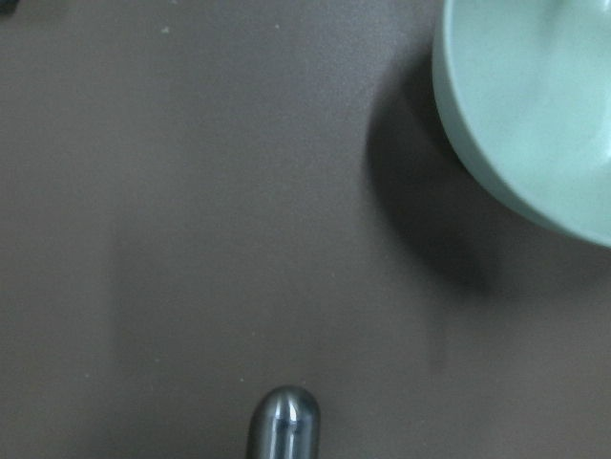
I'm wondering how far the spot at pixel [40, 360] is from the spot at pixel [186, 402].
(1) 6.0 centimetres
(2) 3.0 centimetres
1
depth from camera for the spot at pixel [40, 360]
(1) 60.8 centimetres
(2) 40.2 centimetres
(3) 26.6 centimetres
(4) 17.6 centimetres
4
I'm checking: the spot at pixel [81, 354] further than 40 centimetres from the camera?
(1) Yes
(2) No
2
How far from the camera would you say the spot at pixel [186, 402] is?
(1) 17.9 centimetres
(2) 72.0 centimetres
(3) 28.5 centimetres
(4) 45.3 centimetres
1
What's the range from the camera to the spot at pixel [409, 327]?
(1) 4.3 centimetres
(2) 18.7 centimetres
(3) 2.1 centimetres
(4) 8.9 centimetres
2
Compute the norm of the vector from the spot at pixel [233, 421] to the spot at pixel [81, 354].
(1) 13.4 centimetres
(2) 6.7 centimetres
2
